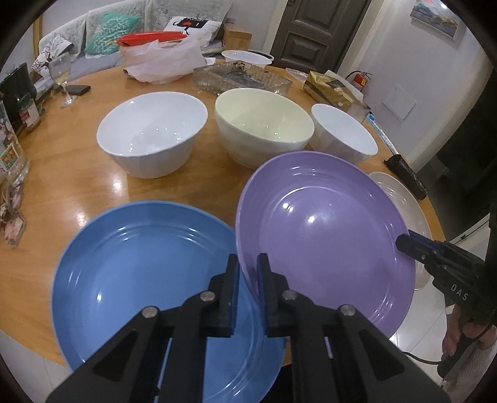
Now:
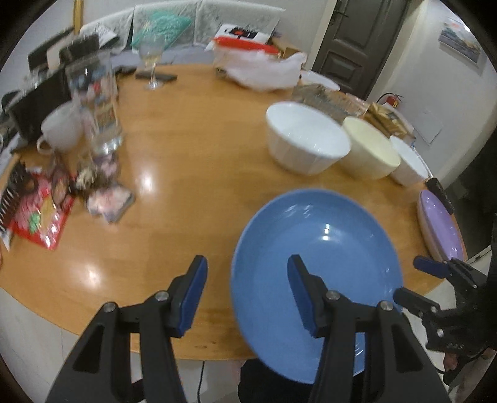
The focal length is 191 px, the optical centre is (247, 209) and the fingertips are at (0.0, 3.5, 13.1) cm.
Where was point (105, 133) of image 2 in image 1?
[13, 169]
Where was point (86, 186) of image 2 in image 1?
[2, 219]
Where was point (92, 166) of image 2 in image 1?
[6, 201]
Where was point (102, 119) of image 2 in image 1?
[6, 160]
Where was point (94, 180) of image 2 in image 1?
[6, 214]
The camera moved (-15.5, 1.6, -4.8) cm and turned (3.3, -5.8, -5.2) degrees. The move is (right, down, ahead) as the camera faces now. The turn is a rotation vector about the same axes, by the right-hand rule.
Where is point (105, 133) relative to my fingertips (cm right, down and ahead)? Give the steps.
Match in image 1: (13, 169)
Lens distortion: too large to triangulate
Depth by eye ≈ 19.0 cm
Right of the camera ≈ -19.4 cm
Down from the camera ≈ -10.4 cm
From the fingertips = (right, down, depth) - fingertips = (-19.4, -10.4, 19.0) - (0.0, 3.5, 13.1) = (-19.4, -13.9, 5.9) cm
Between the fingers? no
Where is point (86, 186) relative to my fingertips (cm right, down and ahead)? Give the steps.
Match in image 1: (2, 219)
Lens distortion: too large to triangulate
Depth by eye ≈ 17.0 cm
Right of the camera ≈ -19.7 cm
Down from the camera ≈ -2.8 cm
From the fingertips = (right, down, depth) - fingertips = (-19.7, -2.8, 17.0) - (0.0, 3.5, 13.1) = (-19.7, -6.3, 3.9) cm
Between the fingers? no
